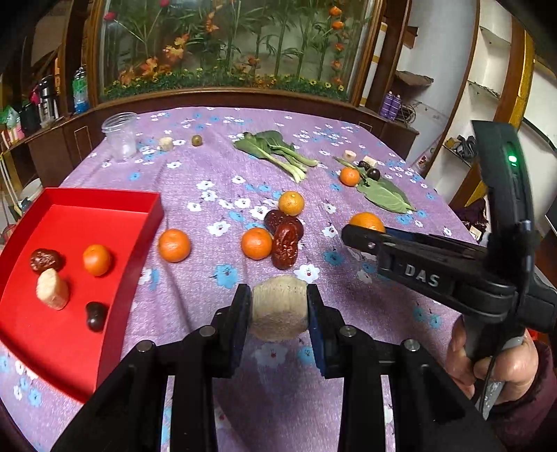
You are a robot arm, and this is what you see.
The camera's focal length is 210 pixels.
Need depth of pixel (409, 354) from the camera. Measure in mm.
Its depth is about 57 mm.

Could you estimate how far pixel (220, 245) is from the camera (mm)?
Close to 228 mm.

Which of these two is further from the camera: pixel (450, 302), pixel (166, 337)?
Pixel (166, 337), I'd say.

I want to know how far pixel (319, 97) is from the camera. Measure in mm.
Depth: 1207 mm.

